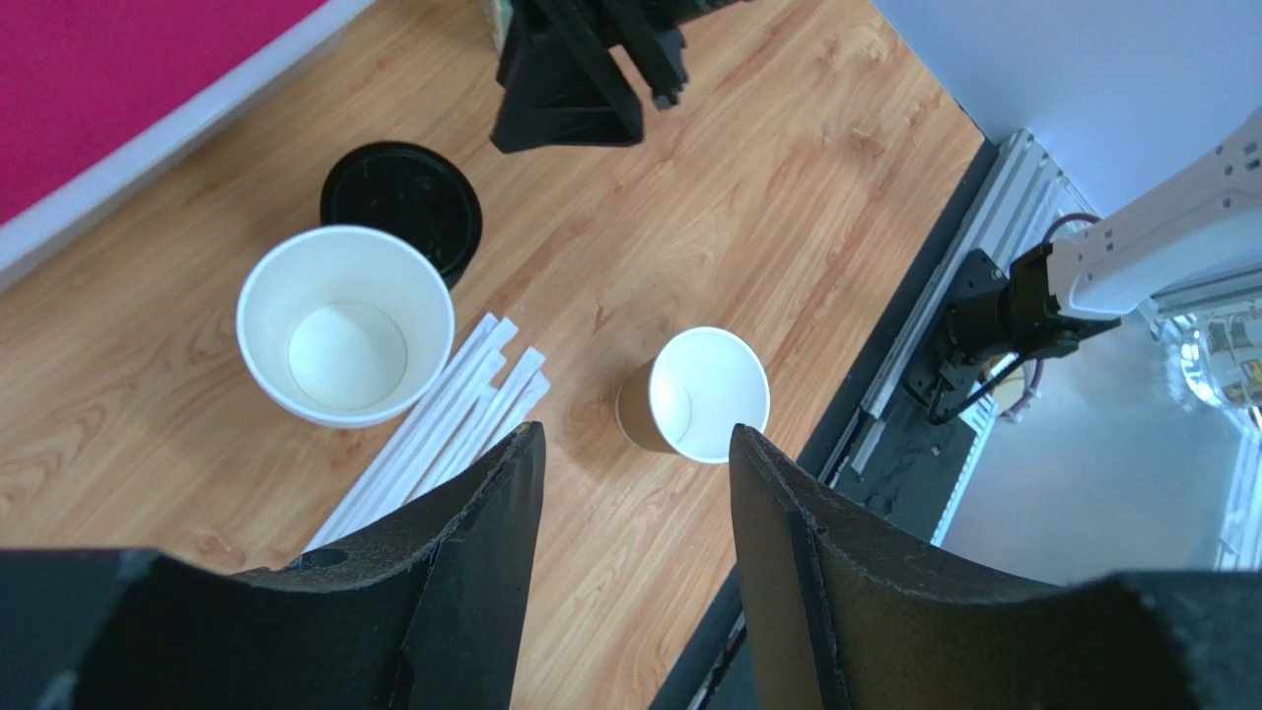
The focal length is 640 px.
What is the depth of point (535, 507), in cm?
13.6
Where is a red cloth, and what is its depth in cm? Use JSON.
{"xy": [106, 60], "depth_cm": 31.3}
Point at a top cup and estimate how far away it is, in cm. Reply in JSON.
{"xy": [343, 307], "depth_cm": 35.7}
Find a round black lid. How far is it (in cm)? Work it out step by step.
Pixel: (396, 190)
Edge pixels: (334, 166), (479, 238)
Size in the image = sqrt((479 - 334)^2 + (238 - 166)^2) = 162 px
Physical size: about 9.0 cm
Depth = focal length * physical size / size in the image = 640 * 9.0 / 162 = 35.6 cm
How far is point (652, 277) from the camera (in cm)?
51.7
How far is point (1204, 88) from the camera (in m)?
0.651
